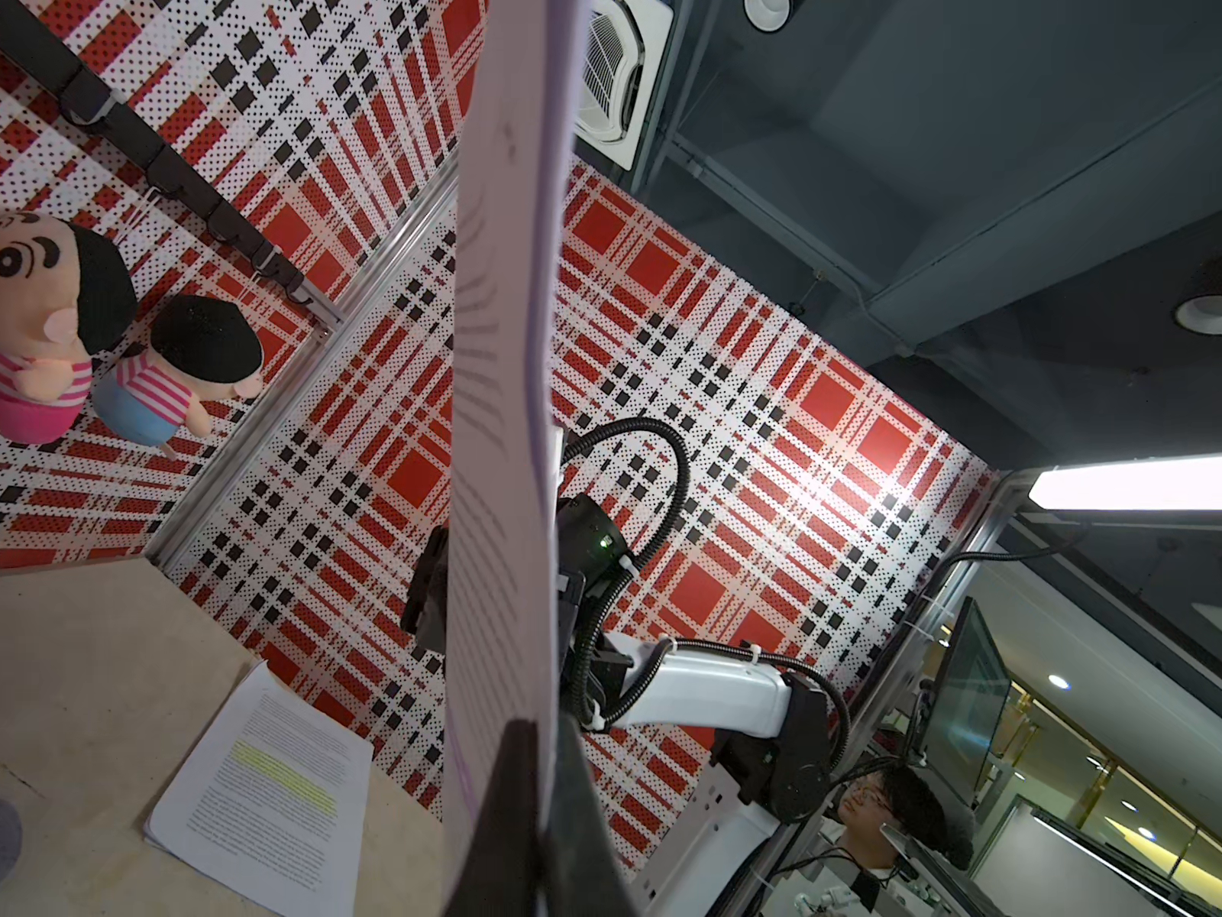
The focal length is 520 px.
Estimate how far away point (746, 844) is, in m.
0.46
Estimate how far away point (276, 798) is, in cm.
57.9
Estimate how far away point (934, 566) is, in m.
0.82
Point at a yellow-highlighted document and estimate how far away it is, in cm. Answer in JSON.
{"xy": [260, 810], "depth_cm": 55.3}
